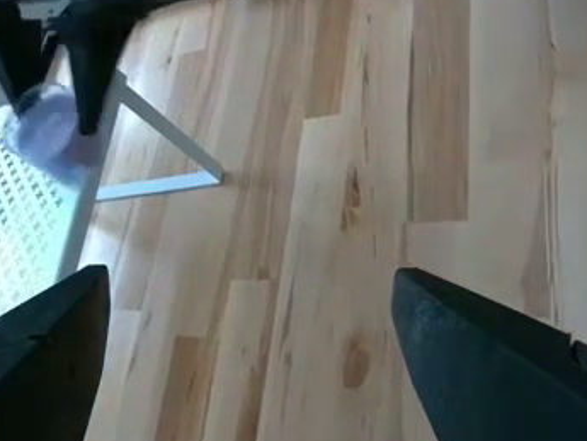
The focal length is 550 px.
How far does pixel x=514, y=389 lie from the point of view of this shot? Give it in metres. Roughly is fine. Roughly 0.08 metres from the viewpoint.
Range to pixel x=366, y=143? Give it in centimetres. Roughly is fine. It's 45 centimetres away.
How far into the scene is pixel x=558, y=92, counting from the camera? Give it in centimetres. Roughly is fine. It's about 40 centimetres away.
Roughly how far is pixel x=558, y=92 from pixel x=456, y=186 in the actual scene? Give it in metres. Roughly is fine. About 0.09 metres apart.
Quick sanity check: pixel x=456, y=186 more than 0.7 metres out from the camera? no
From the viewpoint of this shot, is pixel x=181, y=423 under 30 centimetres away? no
